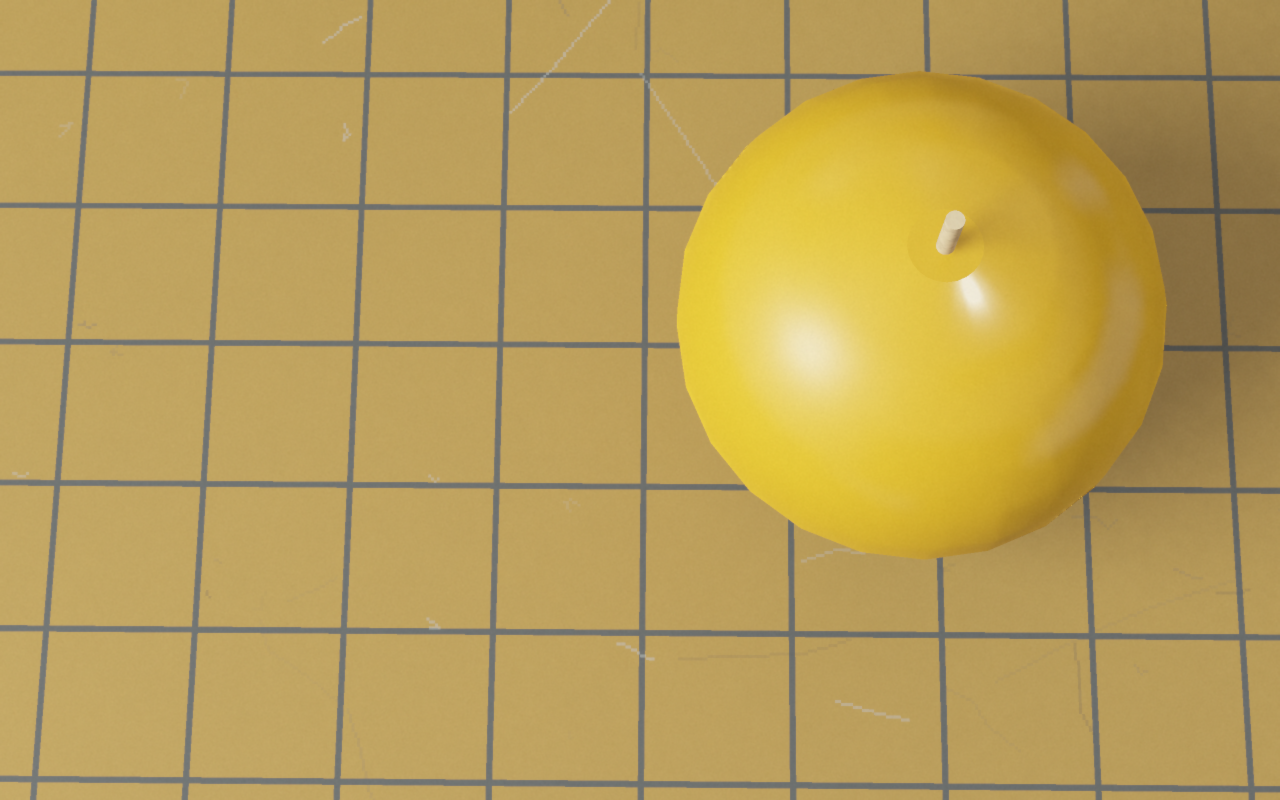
| estimated 3D distance, the point at (700,439) to the point at (418,769) (inches) | 2.6 |
| the point at (676,141) distance from viewpoint (inches) | 14.3 |
| the point at (418,769) distance to camera (inches) | 13.3 |
| true distance the point at (629,61) to the point at (186,348) (inches) | 3.4 |
| the point at (186,348) depth (inches) | 14.0 |
| relative depth the point at (568,29) wrt the point at (1049,163) (inches) | 2.8 |
| depth reading for the point at (700,439) (inches) | 13.8 |
